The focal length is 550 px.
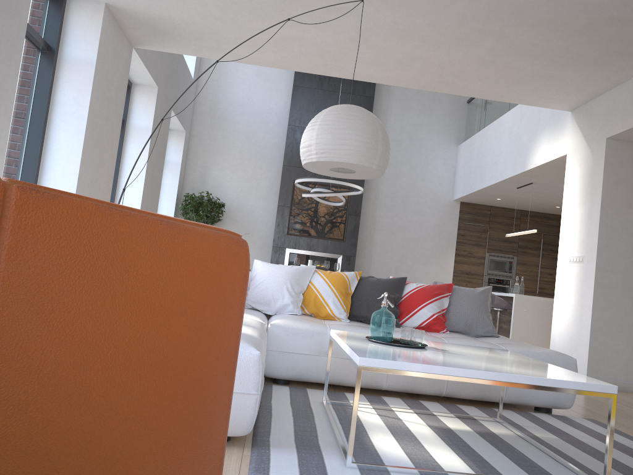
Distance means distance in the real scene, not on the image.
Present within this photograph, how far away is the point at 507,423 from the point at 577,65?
3.56m

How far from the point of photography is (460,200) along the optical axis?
1025 cm

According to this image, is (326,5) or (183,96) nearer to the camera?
(326,5)

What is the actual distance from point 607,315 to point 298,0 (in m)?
4.19

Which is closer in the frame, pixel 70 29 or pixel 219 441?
pixel 219 441

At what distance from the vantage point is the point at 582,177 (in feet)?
19.4

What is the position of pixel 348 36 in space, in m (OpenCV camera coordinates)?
(0.30, -1.87, 5.10)

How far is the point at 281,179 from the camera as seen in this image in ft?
32.1

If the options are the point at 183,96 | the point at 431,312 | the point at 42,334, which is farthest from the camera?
the point at 183,96

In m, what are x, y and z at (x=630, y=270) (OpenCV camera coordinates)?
(3.14, 0.33, 5.49)

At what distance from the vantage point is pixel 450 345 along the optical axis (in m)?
3.18

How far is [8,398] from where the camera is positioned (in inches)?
21.8

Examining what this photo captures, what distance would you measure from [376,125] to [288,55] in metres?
2.65

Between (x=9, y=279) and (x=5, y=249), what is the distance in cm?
3

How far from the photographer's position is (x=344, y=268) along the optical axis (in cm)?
977

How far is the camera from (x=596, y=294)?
545 centimetres

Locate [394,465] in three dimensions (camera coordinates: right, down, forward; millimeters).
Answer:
(320, 939, 2259)

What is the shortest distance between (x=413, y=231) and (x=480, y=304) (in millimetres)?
5821

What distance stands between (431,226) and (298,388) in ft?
23.6

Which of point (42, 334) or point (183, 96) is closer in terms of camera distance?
point (42, 334)

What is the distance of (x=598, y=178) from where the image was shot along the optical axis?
5.61 m

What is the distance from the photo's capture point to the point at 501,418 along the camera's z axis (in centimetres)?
330

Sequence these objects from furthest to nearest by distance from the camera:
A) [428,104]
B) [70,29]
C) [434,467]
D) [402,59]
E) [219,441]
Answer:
1. [428,104]
2. [402,59]
3. [70,29]
4. [434,467]
5. [219,441]
